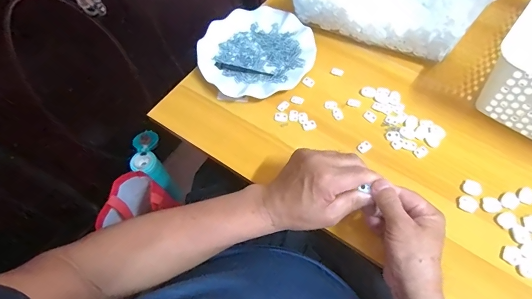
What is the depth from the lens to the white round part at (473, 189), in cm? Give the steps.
Edge pixels: (461, 188), (482, 188)
True span across the view ≈ 2.8 cm
Apparent span = 482 − 461 = 21 px
Focal length ≈ 340 px
Depth = focal length × true span ÷ apparent span = 340 × 2.8 ÷ 21 = 45.3 cm
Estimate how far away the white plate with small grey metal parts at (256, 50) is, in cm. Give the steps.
Edge pixels: (196, 52), (317, 52)
True span across the view ≈ 19.5 cm
Apparent span = 317 − 196 = 121 px
Depth = focal length × true span ÷ apparent span = 340 × 19.5 ÷ 121 = 54.8 cm
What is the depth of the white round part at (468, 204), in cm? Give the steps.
Edge pixels: (457, 204), (479, 204)
True span across the view ≈ 2.9 cm
Apparent span = 479 − 457 = 22 px
Depth = focal length × true span ÷ apparent span = 340 × 2.9 ÷ 22 = 44.8 cm
